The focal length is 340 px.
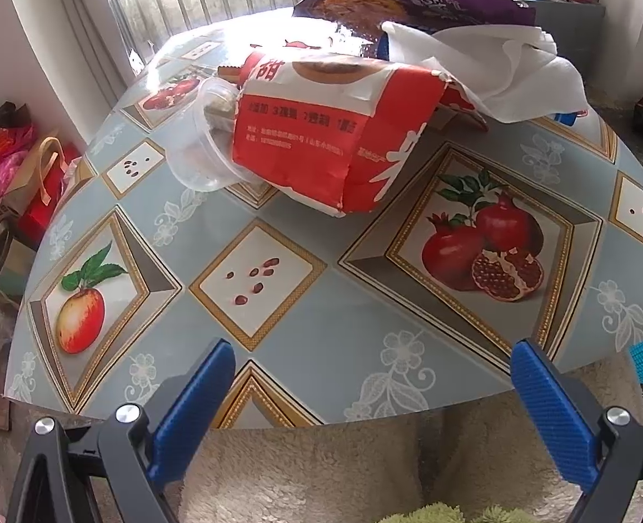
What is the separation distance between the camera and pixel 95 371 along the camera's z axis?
0.192 m

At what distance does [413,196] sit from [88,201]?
0.314 m

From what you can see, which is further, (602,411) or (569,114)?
(569,114)

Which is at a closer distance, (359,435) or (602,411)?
(602,411)

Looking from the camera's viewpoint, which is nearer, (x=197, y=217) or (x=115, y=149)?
(x=197, y=217)

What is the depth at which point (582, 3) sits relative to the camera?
64.2 centimetres

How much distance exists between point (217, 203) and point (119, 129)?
0.248 meters

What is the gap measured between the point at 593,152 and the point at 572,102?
7.7 centimetres

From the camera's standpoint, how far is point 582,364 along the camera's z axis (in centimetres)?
13.8

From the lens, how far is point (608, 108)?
0.871 meters

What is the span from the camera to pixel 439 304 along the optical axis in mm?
176

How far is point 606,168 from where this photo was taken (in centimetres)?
20.0

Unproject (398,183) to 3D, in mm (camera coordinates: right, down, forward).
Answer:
(53, -54, 227)

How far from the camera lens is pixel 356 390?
0.529ft

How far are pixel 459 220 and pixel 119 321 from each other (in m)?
0.240

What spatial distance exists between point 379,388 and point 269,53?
0.230 metres

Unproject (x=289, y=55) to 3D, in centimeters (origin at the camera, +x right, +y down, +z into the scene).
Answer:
(-2.5, -13.5, 19.8)

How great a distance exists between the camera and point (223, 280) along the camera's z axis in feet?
0.695

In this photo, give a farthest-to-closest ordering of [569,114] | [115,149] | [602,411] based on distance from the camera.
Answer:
1. [115,149]
2. [569,114]
3. [602,411]

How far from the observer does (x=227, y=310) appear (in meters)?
0.199

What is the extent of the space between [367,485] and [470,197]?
0.624ft

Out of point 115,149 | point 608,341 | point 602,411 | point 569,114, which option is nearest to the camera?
point 602,411

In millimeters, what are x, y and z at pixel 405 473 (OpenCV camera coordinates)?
(41, 114, 153)
